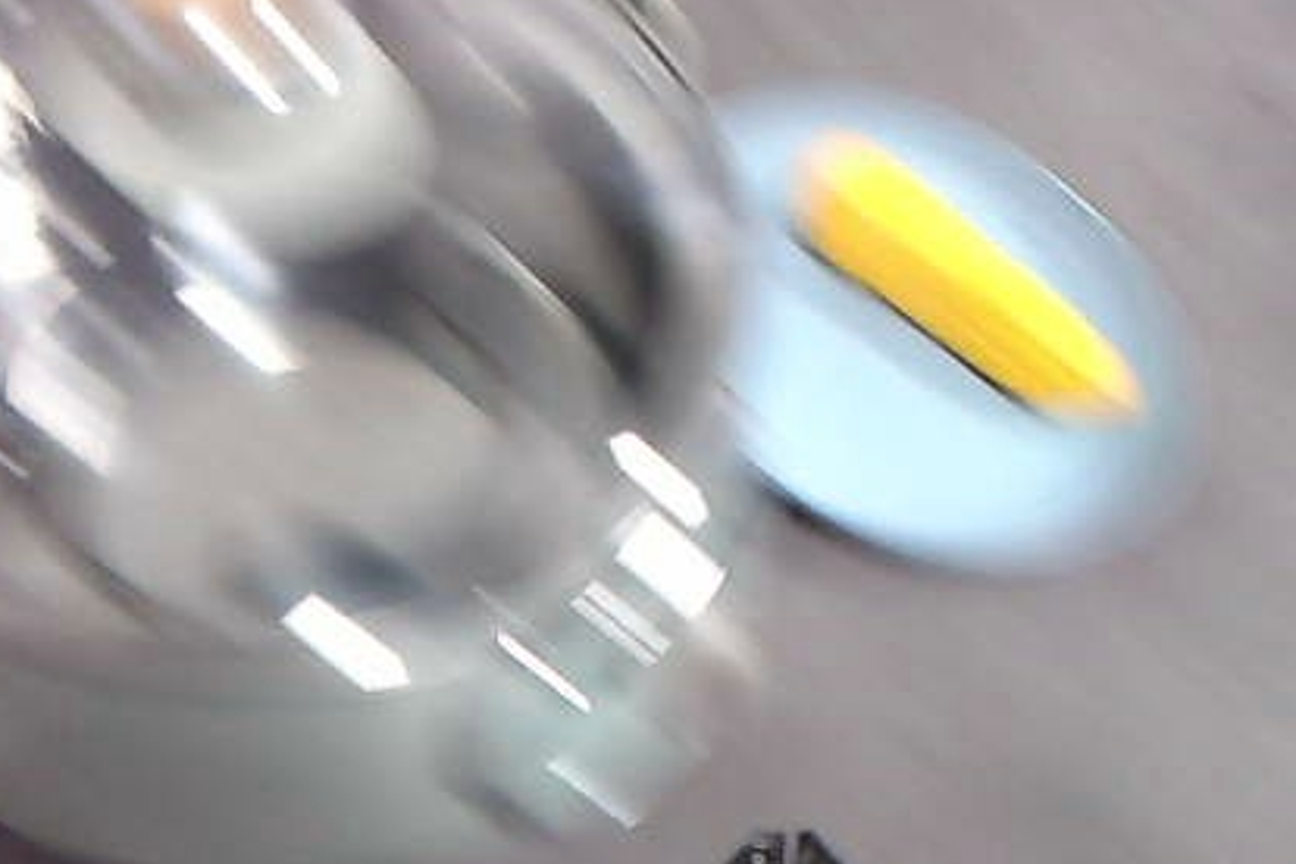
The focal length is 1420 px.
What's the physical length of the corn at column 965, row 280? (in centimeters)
15.2 centimeters or so.

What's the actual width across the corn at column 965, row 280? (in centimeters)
Looks like 4.3 centimeters.

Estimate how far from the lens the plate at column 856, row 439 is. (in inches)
About 19.9 inches from the camera.

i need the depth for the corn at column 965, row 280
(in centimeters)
Around 51.2 centimeters.

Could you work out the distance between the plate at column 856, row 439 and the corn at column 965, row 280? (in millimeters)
Roughly 71 millimeters in a straight line.

